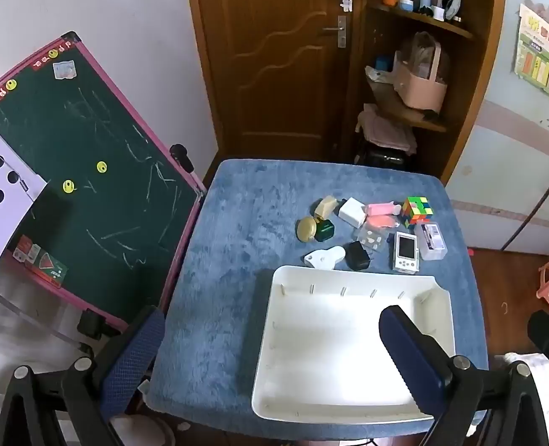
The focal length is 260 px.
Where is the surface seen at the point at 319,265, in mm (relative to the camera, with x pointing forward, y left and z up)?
(492, -86, -81)

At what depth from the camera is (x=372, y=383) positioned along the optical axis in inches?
14.05

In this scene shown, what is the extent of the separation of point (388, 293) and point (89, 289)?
603mm

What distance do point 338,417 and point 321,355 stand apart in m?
0.117

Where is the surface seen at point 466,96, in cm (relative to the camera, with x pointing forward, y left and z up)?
(64.9, -68.1, 45.8)

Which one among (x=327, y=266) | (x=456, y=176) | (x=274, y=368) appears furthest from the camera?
(x=456, y=176)

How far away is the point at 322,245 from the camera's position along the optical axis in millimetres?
542

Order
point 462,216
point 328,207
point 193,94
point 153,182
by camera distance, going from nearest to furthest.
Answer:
point 328,207, point 153,182, point 462,216, point 193,94

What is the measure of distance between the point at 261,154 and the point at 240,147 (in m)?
0.159

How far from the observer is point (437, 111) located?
84.9 centimetres

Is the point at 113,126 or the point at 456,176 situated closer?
the point at 113,126

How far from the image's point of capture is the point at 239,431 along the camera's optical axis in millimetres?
319

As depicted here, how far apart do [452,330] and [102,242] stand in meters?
0.706

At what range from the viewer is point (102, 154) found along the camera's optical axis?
501mm

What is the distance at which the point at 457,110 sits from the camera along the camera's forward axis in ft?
2.385

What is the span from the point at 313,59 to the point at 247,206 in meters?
1.070

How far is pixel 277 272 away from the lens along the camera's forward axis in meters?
0.412

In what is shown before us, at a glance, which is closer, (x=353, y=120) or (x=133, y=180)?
(x=133, y=180)

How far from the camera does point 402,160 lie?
3.793ft

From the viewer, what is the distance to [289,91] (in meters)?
1.384

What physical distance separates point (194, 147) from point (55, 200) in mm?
1096

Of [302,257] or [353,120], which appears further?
[353,120]

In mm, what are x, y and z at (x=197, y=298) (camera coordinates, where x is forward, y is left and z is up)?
(476, 151, -146)
